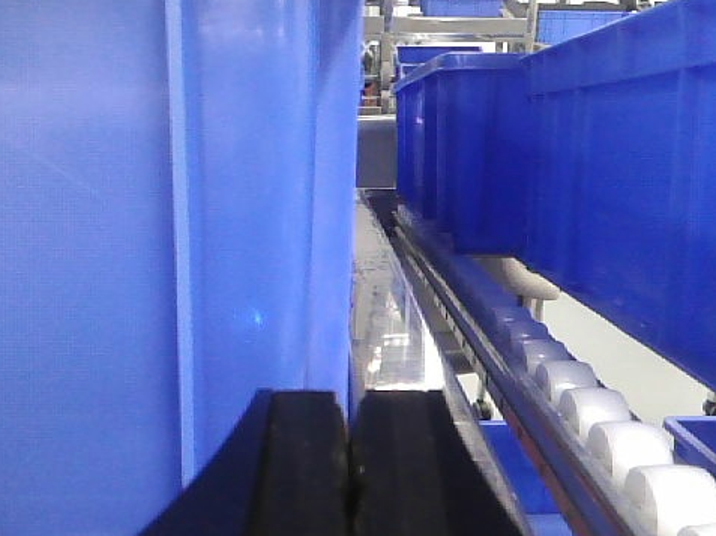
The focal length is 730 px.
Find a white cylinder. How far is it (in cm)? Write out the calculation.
Pixel: (674, 499)
Endpoints: (639, 514), (712, 479)
Size in pixels = sqrt((712 - 639)^2 + (514 - 479)^2) = 81 px
Actual size ≈ 3.0 cm
Depth = focal length * actual size / size in pixels = 730 * 3.0 / 81 = 27.0 cm
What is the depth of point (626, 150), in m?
0.404
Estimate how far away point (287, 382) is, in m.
0.196
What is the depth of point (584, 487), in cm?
31.3
